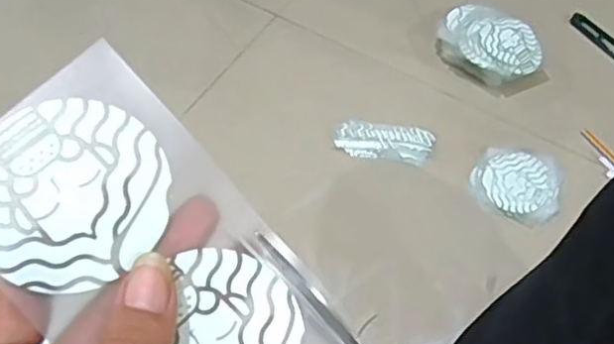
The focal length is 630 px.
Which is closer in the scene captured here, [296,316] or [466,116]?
[296,316]

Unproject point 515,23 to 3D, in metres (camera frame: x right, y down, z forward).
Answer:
(0.252, -0.180, 0.760)

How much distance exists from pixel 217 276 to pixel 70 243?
0.171 feet

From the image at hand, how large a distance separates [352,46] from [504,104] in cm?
20.1

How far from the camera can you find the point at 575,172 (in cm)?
70.4

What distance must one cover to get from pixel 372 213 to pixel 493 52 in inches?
9.86

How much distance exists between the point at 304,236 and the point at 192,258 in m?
0.422

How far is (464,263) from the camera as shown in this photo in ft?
2.098

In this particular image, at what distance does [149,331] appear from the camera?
200 millimetres

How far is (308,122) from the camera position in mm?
747

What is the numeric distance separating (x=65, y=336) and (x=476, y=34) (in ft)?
2.139

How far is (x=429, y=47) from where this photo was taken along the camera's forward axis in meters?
0.801

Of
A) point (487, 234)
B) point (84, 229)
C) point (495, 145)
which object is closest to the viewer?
point (84, 229)

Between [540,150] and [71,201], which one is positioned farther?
[540,150]

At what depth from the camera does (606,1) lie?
2.883 ft

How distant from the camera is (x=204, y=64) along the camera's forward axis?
0.770 m

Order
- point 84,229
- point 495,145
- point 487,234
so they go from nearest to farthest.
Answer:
point 84,229 < point 487,234 < point 495,145

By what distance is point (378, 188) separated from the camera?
684 millimetres

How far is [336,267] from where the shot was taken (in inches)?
24.71

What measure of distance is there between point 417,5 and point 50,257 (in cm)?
72.1

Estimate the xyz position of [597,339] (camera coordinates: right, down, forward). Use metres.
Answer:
(0.179, 0.103, 0.386)

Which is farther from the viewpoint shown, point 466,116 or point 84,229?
point 466,116

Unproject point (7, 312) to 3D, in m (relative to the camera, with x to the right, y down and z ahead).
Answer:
(-0.098, 0.046, 0.204)
